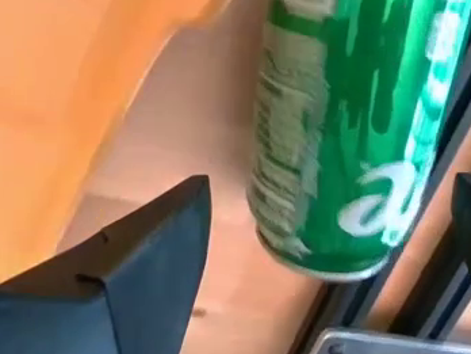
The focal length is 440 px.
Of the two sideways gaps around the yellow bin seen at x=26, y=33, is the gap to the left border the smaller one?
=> Yes
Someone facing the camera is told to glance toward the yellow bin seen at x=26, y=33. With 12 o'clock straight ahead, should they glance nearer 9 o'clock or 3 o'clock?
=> 3 o'clock
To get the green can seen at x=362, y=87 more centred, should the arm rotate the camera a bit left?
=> No
